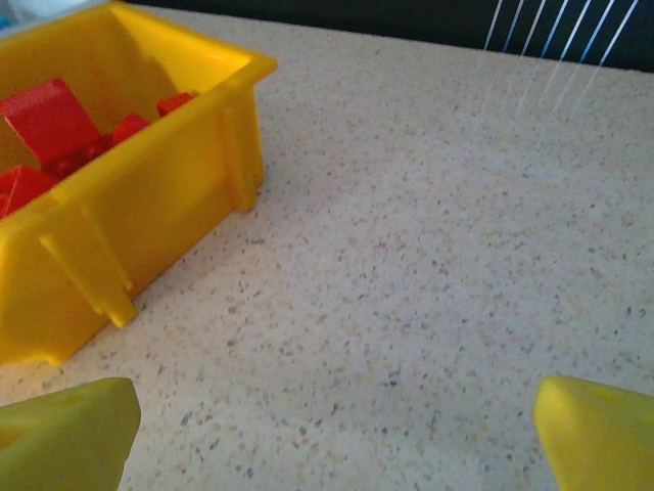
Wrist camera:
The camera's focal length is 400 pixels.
**Do I correct left or right to get aligned with the yellow container located at (80, 251)?
a) left
b) right**
a)

**How far from the tips of my gripper is the red lego located at (24, 183)?
a) 15.9 cm
b) 10.1 cm**
a)

**Along the gripper's pointing direction, how far is the fingertip plane from the yellow container located at (80, 251)?
a) 5.8 cm
b) 1.5 cm
c) 3.0 cm**
a)

